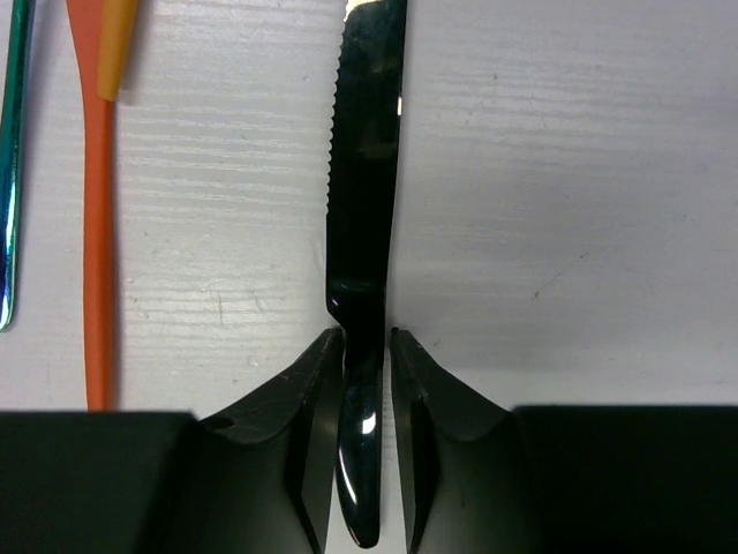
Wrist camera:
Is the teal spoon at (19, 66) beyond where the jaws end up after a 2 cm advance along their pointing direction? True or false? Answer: true
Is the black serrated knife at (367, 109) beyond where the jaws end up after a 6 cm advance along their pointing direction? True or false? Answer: false
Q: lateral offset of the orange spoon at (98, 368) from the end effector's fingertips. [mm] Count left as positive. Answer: 90
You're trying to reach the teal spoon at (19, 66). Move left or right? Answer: left
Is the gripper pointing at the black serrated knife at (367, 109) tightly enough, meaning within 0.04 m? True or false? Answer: false
